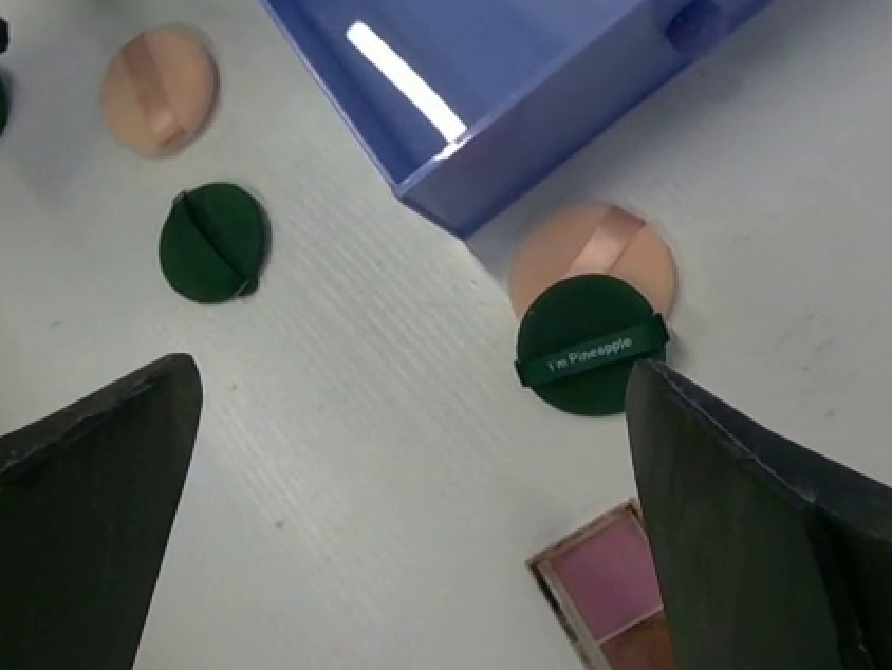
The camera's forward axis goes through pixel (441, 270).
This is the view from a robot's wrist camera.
**Vector, fingertips to the dark green compact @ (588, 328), camera axes x right, y down, z forward, m.**
(0.057, 0.001, 0.140)

**Give the coordinates of the pink eyeshadow palette relative to where the fingertips meet when the gripper is closed, in m, camera axes x right, y down, z forward.**
(0.061, 0.088, 0.140)

